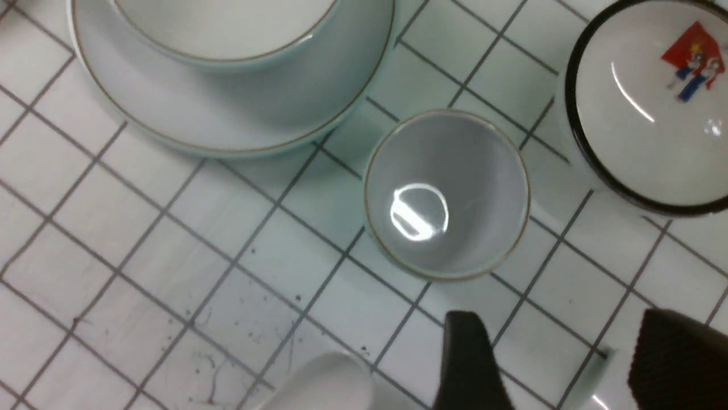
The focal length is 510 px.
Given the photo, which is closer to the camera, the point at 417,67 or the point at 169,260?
the point at 169,260

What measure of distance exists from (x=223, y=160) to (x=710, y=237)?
0.29m

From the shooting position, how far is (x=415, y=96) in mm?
309

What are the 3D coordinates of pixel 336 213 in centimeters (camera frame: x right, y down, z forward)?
(-2.2, 0.0, 29.6)

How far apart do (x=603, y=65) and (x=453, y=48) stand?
0.279ft

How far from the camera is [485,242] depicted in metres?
0.25

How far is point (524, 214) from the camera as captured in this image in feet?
0.73

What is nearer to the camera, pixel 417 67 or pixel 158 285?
pixel 158 285

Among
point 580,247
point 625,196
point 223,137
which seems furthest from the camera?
point 580,247

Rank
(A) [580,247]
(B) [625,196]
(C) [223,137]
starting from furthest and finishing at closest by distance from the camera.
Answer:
(A) [580,247] → (C) [223,137] → (B) [625,196]

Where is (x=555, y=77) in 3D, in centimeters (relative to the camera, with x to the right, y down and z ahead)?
(11.0, -8.4, 31.6)

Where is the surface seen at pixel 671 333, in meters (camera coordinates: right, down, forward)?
(0.055, 0.022, 0.097)

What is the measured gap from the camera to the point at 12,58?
0.30m

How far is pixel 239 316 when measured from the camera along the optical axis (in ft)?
0.94

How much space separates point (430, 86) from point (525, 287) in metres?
0.13

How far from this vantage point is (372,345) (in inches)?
11.34

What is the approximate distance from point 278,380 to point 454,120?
6.58 inches

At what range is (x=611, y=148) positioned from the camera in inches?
11.80

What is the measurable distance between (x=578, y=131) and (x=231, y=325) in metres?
0.21

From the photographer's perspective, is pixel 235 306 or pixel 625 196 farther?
pixel 235 306

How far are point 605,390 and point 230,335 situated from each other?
21.2 centimetres

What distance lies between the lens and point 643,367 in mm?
107

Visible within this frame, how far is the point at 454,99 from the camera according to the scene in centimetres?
31.0
